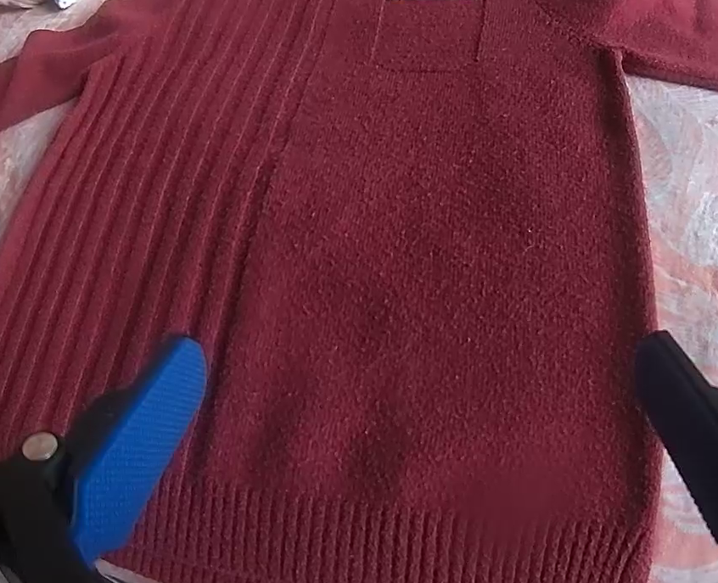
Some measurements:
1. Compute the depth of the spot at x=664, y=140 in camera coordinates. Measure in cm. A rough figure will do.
Depth: 31cm.
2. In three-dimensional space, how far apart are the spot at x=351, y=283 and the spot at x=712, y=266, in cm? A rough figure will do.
I'd say 22cm.
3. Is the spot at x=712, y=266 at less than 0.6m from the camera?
yes
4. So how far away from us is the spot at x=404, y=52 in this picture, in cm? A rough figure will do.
About 38cm from the camera.
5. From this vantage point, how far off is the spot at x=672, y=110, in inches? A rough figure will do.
I'd say 13in.
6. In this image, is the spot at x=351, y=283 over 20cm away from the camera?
yes
